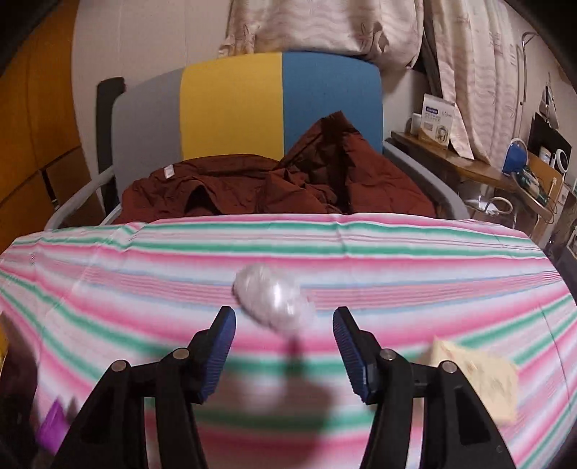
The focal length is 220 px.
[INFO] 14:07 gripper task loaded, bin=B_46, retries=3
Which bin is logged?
B_46

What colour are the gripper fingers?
The gripper fingers are black.

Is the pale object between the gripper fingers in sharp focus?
No, it looks blurry.

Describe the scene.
A black two-fingered gripper is over a surface covered with a striped cloth, with a blurry pale object between its fingers. Behind it are a grey, yellow and blue padded backrest with a dark reddish-brown garment, and light curtains hang above. A cluttered wooden shelf or table stands on the right.

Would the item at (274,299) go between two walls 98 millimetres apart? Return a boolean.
True

